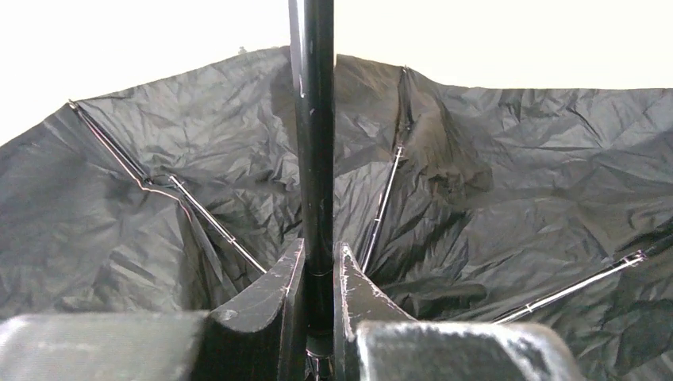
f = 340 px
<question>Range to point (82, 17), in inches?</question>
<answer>about 16.4 in</answer>
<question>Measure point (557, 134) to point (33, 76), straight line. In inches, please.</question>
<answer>about 24.0 in</answer>
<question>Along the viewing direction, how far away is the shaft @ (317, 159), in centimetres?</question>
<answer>about 7.8 cm</answer>
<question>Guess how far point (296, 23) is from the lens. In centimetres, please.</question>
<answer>about 6.1 cm</answer>
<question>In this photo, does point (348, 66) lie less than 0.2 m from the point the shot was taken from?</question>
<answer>no</answer>
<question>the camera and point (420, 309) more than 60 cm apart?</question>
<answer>no</answer>
